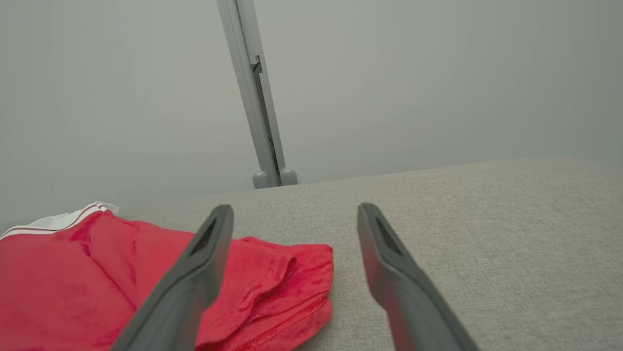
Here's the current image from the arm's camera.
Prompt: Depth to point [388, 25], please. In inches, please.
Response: 24.3 inches

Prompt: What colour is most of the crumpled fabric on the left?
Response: Bright red

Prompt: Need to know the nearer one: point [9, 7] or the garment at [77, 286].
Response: The garment at [77, 286]

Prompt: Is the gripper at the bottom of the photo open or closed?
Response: The gripper is open.

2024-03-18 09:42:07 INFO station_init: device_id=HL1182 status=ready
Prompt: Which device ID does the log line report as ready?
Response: The log line reports device ID HL1182.

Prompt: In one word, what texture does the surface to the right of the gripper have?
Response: Speckled

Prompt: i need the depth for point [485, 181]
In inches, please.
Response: 14.6 inches

